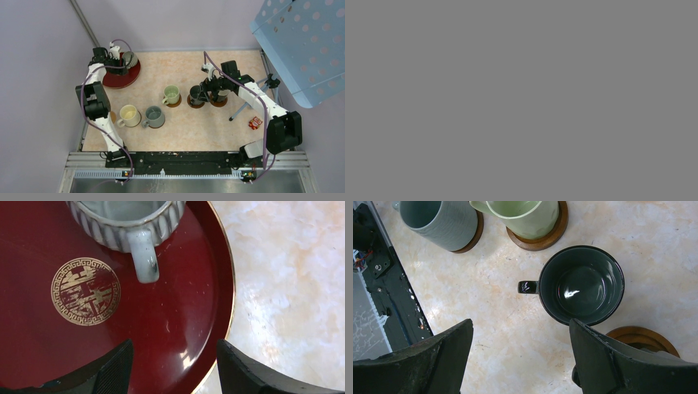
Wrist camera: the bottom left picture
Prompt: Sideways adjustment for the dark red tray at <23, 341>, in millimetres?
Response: My estimate is 156 millimetres to the left.

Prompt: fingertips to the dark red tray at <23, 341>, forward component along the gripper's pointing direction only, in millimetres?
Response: 38 millimetres ahead.

